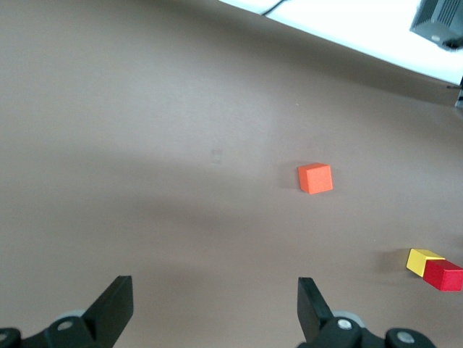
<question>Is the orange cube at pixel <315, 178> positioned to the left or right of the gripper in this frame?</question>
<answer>It's right for the orange cube at pixel <315, 178>.</answer>
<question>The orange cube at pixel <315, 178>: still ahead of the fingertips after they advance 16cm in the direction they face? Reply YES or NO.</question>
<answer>YES</answer>
